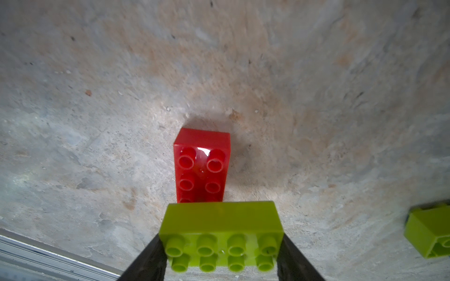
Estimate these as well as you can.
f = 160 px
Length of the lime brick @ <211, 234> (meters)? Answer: 0.062 meters
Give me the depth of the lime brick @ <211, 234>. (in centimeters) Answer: 7.9 centimeters
